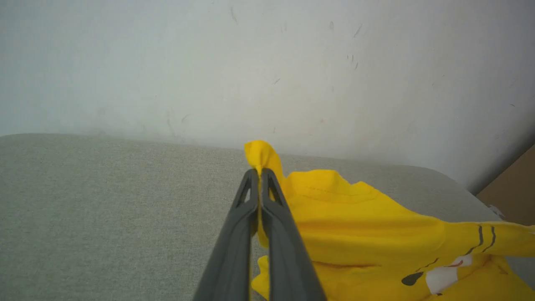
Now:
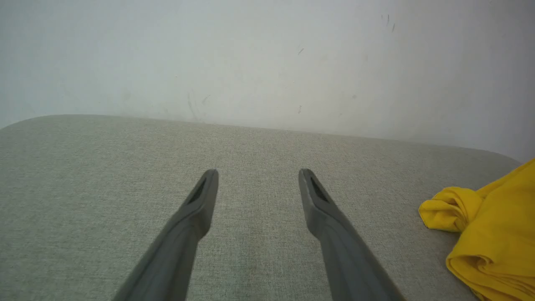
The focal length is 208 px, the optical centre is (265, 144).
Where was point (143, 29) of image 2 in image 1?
[124, 50]
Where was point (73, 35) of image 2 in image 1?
[45, 50]
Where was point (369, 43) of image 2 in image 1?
[337, 78]
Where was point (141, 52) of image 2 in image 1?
[120, 72]
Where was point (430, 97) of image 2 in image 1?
[384, 123]
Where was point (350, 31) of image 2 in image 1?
[322, 67]
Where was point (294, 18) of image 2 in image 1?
[274, 52]
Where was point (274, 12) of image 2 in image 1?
[256, 46]
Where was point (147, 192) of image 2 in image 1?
[147, 229]
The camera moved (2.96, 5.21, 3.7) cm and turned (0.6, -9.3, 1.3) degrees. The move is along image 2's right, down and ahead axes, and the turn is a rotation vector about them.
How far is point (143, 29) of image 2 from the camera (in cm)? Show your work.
Match in image 1: (124, 50)
Lens distortion: small
Corrected for the turn = (124, 50) rotated by (-0.6, 9.3, -1.3) degrees = (167, 63)
Disparity in y = 63 − 29 = 34 px
Pixels from centre = 63 − 144 = -81 px
Depth = (focal length × move down − pixels from centre × move ahead) ÷ disparity = (208 × 5.21 − (-81) × 3.7) ÷ 34 = (1083.68 − (-299.7)) ÷ 34 = 1383.38 ÷ 34 = 40.7 cm
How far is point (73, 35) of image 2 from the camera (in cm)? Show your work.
Match in image 1: (45, 50)
Lens distortion: too large to triangulate
Depth ≈ 39.4 cm
